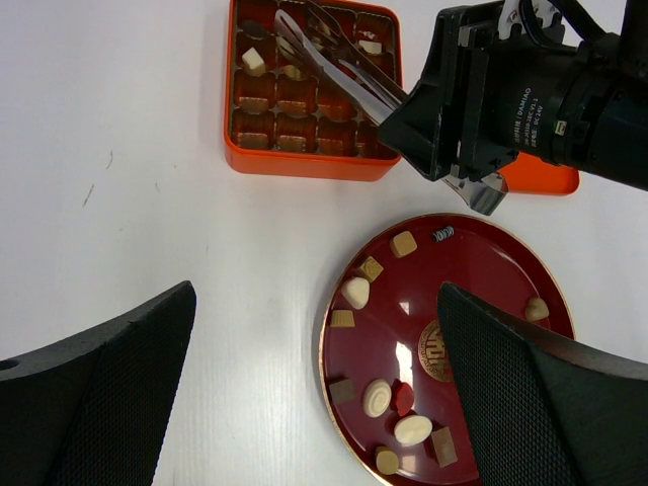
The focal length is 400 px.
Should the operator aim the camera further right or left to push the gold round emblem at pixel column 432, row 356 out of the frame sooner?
Left
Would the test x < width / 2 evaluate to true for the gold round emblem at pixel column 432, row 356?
No
